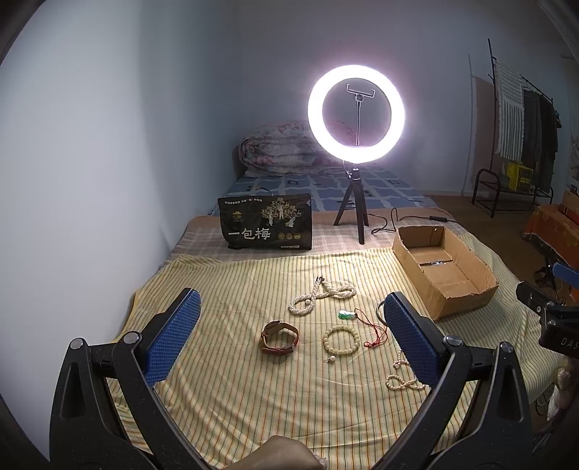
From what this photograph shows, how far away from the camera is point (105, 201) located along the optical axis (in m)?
0.328

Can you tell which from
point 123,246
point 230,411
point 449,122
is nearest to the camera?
point 230,411

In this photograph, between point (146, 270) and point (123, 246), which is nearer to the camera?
point (123, 246)

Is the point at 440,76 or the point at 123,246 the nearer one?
the point at 123,246

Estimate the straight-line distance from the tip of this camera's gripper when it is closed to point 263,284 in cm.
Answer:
34.3

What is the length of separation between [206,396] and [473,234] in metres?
1.746

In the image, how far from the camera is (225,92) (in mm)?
1074

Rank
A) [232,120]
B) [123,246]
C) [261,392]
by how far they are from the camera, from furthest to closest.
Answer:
[232,120], [123,246], [261,392]

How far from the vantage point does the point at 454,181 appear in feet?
5.959

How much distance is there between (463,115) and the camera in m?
1.478

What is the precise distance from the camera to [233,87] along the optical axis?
1.211 m

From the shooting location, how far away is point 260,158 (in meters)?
1.276

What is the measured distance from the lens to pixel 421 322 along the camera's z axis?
0.243 feet

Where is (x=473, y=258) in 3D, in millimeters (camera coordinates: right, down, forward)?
(427, 70, 386)

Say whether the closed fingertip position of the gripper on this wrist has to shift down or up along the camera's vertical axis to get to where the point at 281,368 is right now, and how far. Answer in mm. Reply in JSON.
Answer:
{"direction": "down", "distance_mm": 176}

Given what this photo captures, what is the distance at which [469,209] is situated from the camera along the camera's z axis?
5.143 feet

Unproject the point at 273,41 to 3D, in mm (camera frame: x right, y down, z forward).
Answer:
(-126, -1455, 1288)

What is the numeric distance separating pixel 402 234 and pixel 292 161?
923 millimetres

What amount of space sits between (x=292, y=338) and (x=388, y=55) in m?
2.067

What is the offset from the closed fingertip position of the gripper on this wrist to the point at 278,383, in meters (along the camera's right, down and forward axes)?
(-0.016, 0.189, 0.134)

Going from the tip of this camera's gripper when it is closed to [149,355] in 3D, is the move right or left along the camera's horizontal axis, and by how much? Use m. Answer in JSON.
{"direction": "left", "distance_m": 0.049}

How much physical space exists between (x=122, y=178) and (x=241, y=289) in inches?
14.21

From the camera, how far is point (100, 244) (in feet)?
1.029

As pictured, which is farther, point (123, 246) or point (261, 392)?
point (123, 246)

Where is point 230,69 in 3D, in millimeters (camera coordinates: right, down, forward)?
(-375, -1001, 1114)

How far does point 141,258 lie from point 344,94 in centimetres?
64.3

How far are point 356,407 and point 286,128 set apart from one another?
1.328 metres
